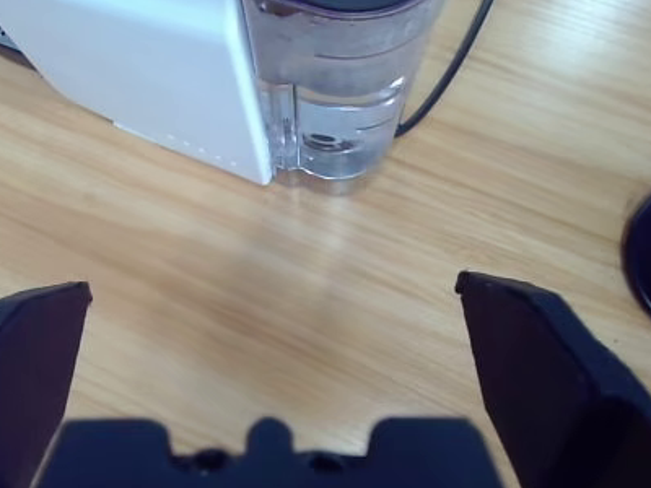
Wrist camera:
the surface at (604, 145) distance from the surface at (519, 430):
31.5 centimetres
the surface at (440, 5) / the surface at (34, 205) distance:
29.1 centimetres
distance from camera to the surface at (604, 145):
35.3 centimetres
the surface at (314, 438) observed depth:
29.2 centimetres
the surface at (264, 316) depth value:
31.5 centimetres
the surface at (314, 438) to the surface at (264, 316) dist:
8.5 centimetres
